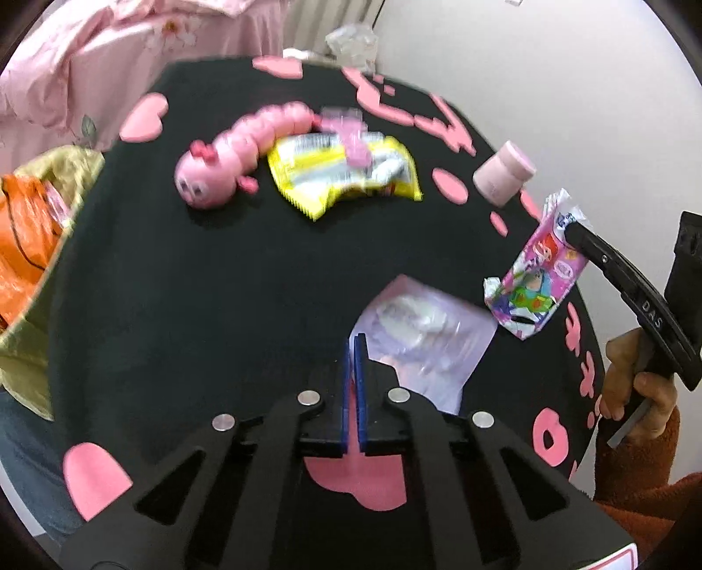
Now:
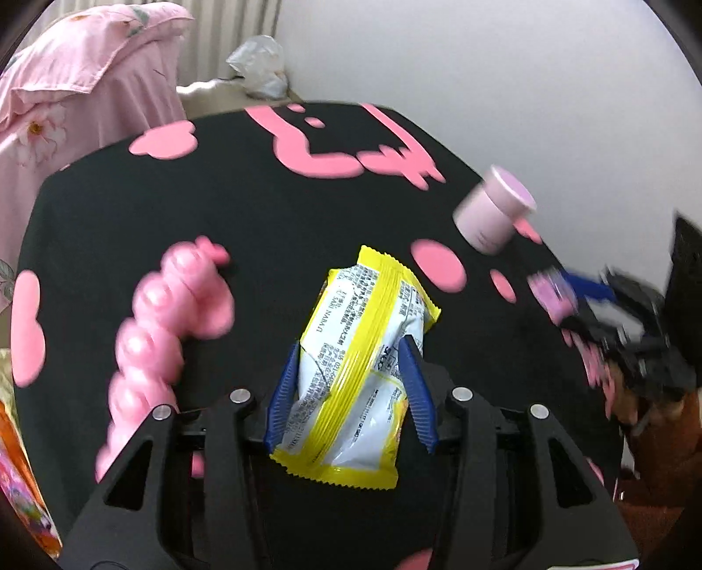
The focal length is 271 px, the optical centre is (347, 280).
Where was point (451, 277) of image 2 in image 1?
[455, 194]
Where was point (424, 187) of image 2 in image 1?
[457, 151]
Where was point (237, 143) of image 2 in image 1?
[331, 83]
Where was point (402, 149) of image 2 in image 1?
[449, 125]
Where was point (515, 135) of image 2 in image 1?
[559, 162]
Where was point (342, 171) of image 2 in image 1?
[399, 120]
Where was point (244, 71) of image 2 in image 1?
[339, 51]
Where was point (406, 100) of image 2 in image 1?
[475, 113]
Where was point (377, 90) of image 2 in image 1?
[452, 98]
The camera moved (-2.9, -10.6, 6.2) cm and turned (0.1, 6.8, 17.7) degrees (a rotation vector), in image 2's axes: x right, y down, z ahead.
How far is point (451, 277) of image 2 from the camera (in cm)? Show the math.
Match in image 1: (455, 194)
Lens distortion: too large to triangulate
Estimated depth ~ 19.3 cm
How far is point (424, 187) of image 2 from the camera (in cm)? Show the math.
Match in image 1: (457, 151)
Lens distortion: too large to triangulate
Estimated depth ~ 25.8 cm
